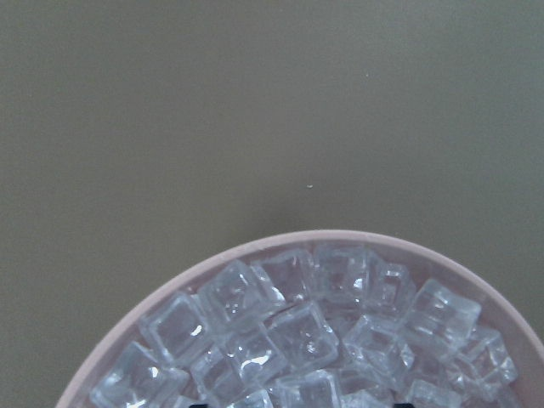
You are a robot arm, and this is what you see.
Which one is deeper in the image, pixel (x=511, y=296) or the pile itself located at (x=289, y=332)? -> pixel (x=511, y=296)
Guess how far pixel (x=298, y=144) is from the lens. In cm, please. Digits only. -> 24
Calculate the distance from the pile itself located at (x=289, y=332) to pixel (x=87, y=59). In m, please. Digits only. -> 0.19
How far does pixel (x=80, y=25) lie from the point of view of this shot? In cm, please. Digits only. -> 22
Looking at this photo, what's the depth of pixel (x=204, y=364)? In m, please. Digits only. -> 0.16
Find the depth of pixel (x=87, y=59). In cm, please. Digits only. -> 22
